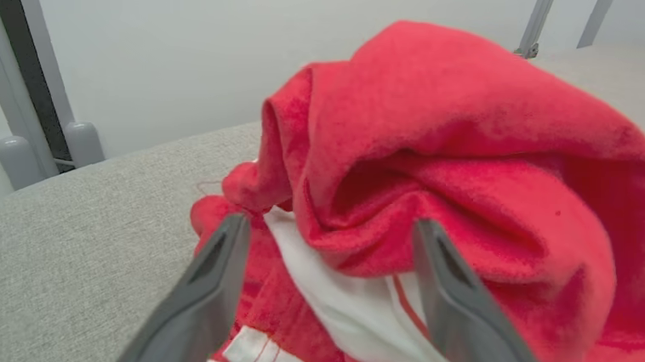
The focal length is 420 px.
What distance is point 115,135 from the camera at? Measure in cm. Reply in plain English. The camera's distance to point 115,135 comes out to 61.7 cm.
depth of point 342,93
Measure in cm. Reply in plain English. Point 342,93 has a depth from the camera of 11.5 cm.
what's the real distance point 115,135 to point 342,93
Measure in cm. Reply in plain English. The Euclidean distance from point 115,135 to point 342,93 measures 59.0 cm.
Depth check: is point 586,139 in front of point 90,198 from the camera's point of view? Yep.
